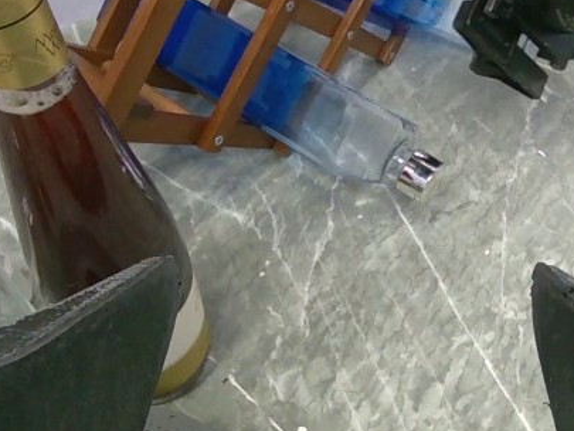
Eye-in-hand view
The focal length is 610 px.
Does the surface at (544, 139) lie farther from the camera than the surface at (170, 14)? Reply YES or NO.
YES
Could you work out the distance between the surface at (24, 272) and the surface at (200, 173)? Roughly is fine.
around 150 mm
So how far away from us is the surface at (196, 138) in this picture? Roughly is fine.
around 436 mm
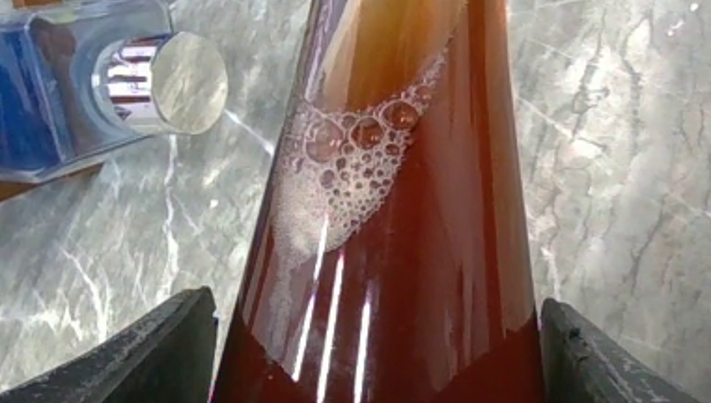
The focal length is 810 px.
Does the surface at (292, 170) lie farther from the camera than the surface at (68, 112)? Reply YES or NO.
NO
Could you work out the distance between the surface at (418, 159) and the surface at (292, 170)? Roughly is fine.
around 19 mm
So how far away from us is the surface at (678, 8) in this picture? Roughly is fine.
around 264 mm
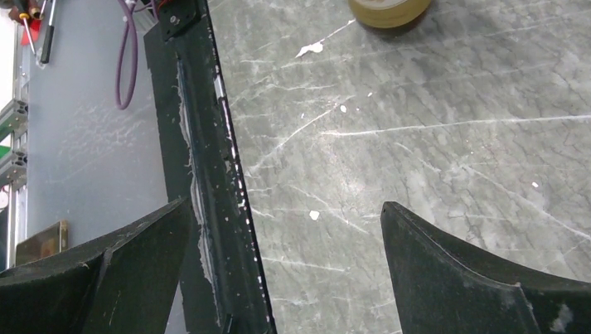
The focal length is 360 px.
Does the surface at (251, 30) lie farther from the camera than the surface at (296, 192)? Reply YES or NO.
YES
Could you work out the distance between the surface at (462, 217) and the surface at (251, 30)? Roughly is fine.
around 320 mm
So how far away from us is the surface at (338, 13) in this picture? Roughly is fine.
around 374 mm
